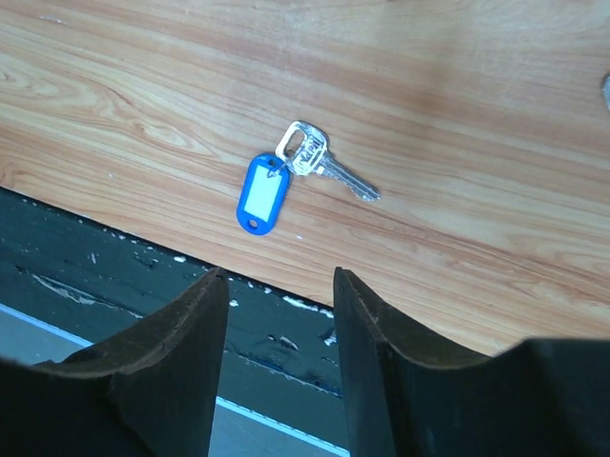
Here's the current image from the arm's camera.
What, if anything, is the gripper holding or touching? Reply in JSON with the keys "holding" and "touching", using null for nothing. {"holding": null, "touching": null}
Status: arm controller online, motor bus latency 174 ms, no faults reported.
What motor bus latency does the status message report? The reported motor bus latency is 174 ms.
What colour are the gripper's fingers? Black
Find the depth of pixel column 496, row 198. The depth is 18.3 cm.
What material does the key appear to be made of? Metal
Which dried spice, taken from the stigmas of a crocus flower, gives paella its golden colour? Saffron
